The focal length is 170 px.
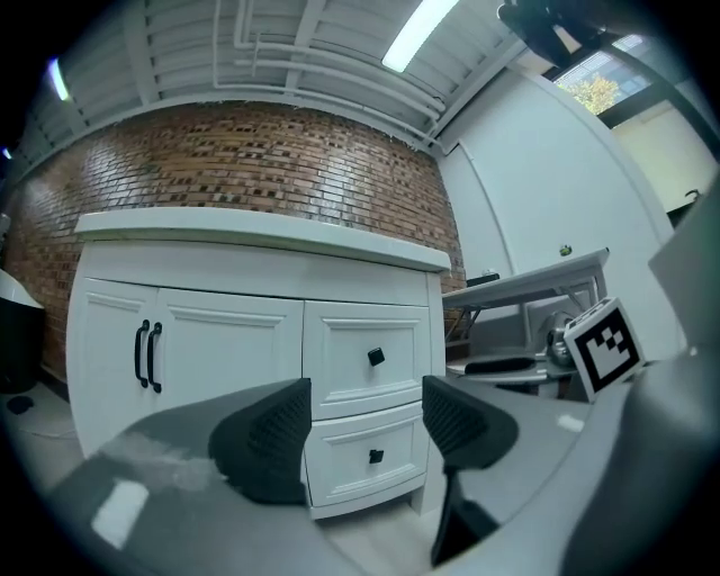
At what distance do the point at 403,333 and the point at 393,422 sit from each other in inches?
7.62

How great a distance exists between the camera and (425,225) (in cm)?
110.8

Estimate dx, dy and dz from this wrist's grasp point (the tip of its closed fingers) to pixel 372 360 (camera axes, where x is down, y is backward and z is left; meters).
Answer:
(0.081, -0.198, -0.012)

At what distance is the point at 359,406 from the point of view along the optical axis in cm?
28.7

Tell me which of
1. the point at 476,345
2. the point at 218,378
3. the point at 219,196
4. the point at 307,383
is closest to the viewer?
the point at 307,383

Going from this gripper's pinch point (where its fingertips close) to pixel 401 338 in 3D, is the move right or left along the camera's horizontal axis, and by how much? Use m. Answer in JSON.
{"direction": "right", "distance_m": 0.076}

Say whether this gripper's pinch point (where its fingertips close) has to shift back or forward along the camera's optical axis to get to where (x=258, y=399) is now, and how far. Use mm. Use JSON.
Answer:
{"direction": "back", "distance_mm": 54}

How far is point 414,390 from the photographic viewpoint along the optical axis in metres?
0.334

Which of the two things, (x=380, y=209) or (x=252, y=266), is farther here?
(x=380, y=209)

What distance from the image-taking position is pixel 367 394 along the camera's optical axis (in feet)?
0.982

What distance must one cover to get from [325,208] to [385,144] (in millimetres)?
975

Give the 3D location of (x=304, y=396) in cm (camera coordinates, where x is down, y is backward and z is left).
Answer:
(5.8, -8.1, 3.1)

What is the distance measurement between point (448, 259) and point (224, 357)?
532mm

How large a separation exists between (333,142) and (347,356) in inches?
55.82

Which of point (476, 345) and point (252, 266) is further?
point (476, 345)

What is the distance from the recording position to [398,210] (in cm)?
105.0

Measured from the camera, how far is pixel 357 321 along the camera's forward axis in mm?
323

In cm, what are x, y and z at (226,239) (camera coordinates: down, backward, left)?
(-9.2, -25.3, 24.5)

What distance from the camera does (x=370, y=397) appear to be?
0.983ft

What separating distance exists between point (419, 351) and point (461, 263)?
1.065 meters

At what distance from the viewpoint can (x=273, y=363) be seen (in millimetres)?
257

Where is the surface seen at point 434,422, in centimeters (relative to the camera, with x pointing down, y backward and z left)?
(6.9, -7.1, -3.8)

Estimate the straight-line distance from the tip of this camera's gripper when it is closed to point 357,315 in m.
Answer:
0.217

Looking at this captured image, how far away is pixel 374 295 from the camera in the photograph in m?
0.352

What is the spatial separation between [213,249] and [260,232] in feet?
0.348

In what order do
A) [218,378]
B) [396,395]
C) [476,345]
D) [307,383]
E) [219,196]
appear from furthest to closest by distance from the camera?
[476,345] → [219,196] → [396,395] → [218,378] → [307,383]

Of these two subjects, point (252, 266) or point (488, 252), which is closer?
point (252, 266)
